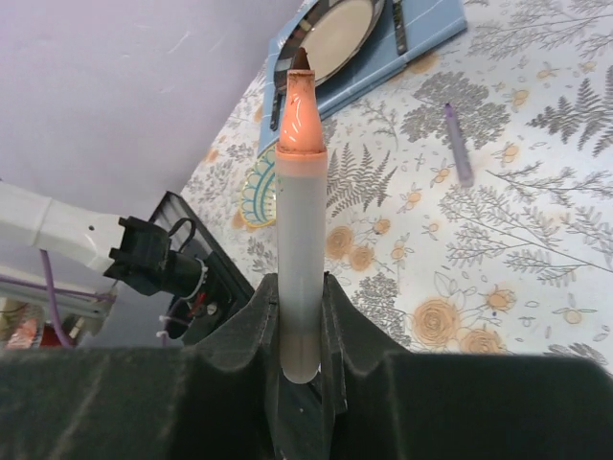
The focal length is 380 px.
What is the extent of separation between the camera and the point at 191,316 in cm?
56.8

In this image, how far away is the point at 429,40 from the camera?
434mm

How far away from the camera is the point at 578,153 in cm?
29.0

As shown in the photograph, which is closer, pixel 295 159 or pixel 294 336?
pixel 295 159

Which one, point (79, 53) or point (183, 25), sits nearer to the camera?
point (79, 53)

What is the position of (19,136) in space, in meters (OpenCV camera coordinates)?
(-0.495, -0.168, 0.640)

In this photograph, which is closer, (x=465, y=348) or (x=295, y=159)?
(x=295, y=159)

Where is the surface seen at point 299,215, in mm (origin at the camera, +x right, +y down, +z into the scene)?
(-2, -5, 101)

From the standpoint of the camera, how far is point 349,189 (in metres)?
0.447

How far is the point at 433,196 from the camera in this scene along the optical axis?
0.364 m

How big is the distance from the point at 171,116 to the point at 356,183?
19.22 inches

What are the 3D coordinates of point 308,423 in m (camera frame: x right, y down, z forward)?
(0.002, 0.181, 0.358)

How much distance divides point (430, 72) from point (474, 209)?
195 millimetres

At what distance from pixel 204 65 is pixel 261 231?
16.44 inches

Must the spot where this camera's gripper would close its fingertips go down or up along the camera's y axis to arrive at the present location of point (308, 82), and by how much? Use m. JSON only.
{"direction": "up", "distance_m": 0.058}

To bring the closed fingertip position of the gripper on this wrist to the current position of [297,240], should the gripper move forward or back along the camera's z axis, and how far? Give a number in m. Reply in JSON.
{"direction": "back", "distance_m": 0.045}

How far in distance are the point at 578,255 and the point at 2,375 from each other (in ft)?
1.042

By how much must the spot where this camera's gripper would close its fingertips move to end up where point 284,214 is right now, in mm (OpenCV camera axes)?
(-5, -25, -47)

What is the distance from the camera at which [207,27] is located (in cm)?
71.9

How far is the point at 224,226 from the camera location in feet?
1.997

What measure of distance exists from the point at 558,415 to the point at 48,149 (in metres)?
0.820

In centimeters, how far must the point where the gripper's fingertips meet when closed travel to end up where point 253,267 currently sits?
37.2

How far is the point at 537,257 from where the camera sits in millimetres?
280

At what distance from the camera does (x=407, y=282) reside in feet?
1.137

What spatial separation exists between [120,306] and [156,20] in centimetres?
55.5

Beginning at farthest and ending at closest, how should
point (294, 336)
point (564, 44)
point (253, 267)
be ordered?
point (253, 267) > point (564, 44) > point (294, 336)

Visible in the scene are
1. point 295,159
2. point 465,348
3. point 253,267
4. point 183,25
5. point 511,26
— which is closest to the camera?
point 295,159
